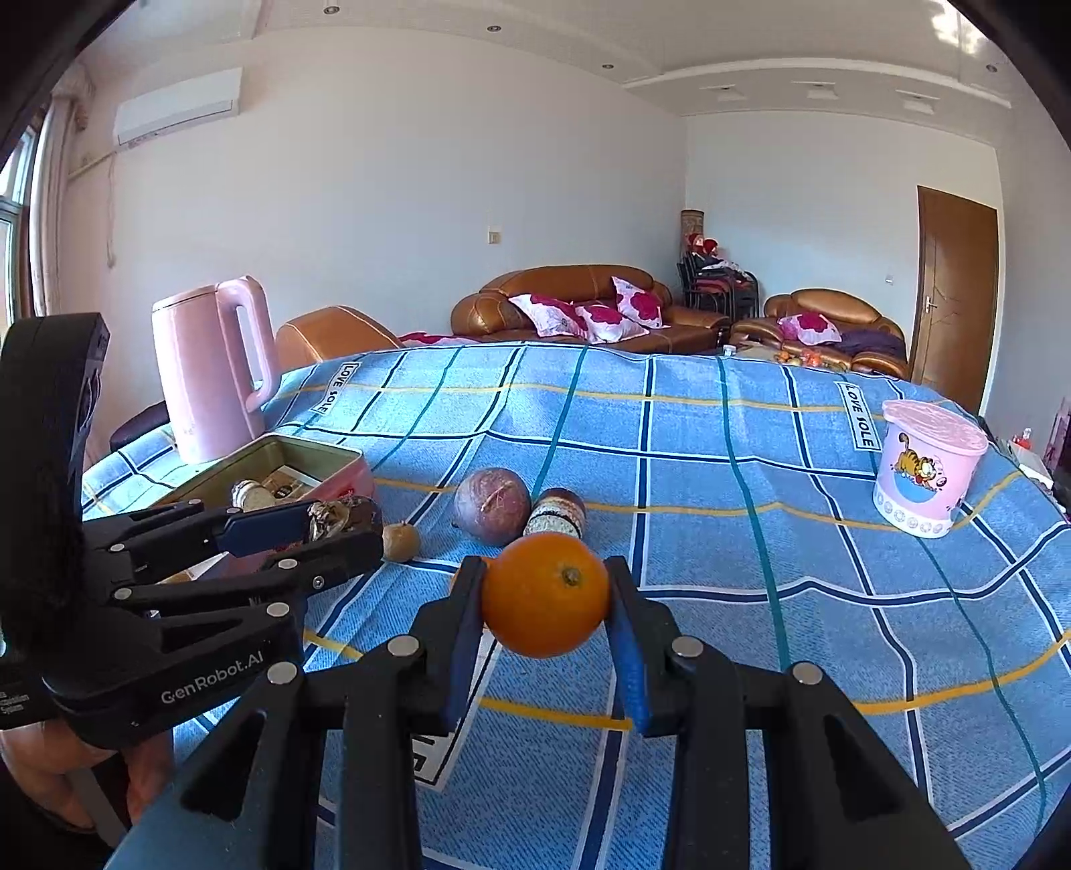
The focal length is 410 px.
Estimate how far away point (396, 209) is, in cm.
206.3
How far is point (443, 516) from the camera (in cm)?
28.5
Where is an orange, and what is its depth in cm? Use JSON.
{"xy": [544, 602], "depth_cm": 9.5}
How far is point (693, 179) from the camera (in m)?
3.50
